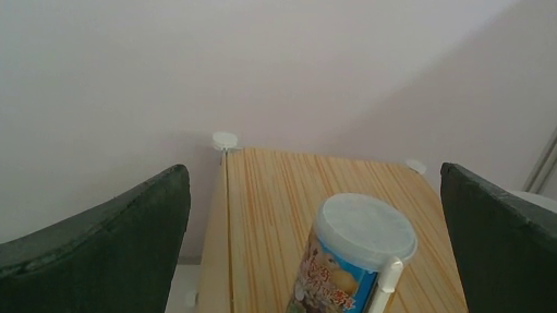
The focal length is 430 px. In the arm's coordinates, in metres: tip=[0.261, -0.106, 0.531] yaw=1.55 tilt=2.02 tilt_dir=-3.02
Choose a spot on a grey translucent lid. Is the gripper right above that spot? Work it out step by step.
Grey translucent lid: pixel (362, 228)
Spot straight below the gripper: below the picture
Offset right in the picture ≈ 0.049 m
Offset up in the picture ≈ 0.080 m
Picture right, in the arm's axes = (cos(yaw), sin(yaw)) = (cos(1.55), sin(1.55)) = (0.021, 1.000)
Picture up, in the arm's axes = (-sin(yaw), cos(yaw)) = (-1.000, 0.021)
Move = offset right × picture right + offset up × picture up = 0.049 × (0.021, 1.000) + 0.080 × (-1.000, 0.021) = (-0.079, 0.051) m
Target = tip + move = (0.261, -0.106) + (-0.079, 0.051) = (0.182, -0.055) m
Distance to move = √((-0.079)² + 0.051²) = 0.094 m
Lined up (within 0.02 m)? 0.094 ≥ 0.02, so no
